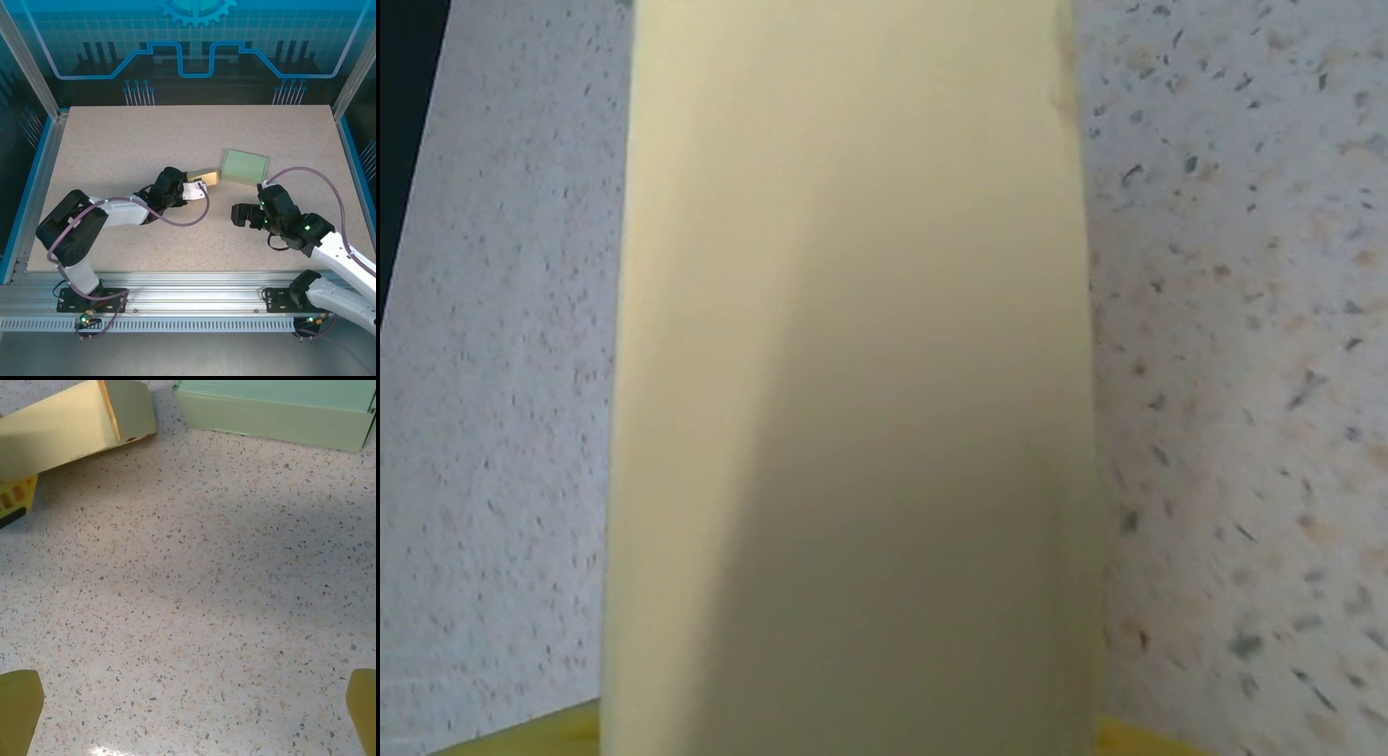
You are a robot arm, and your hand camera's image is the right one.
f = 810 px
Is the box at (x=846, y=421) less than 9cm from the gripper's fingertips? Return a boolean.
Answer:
True
